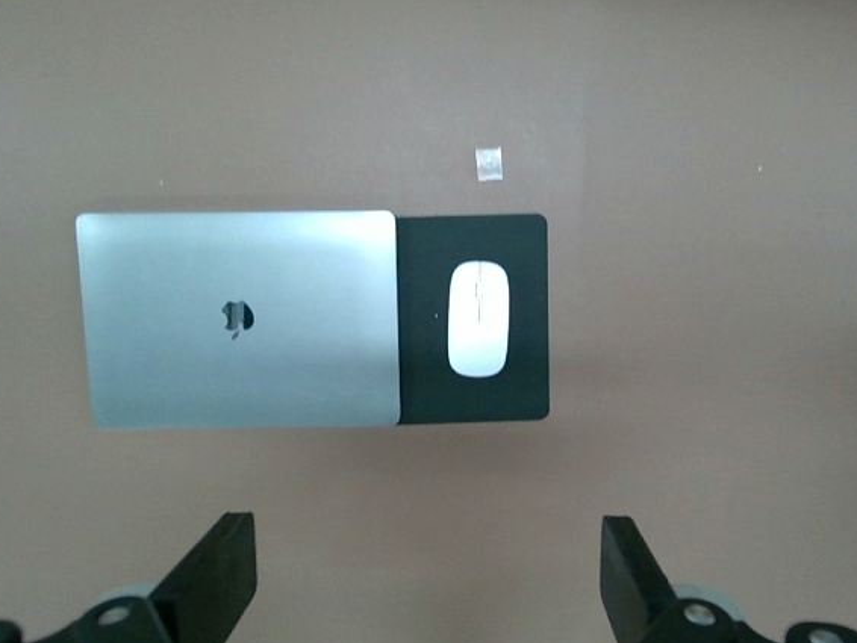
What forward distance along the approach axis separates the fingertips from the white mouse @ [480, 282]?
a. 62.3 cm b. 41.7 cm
b. 41.7 cm
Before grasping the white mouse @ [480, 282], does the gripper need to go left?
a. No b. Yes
a. No
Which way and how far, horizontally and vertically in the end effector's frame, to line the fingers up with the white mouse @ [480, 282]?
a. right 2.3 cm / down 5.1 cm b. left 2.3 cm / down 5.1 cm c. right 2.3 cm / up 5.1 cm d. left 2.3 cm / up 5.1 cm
c. right 2.3 cm / up 5.1 cm
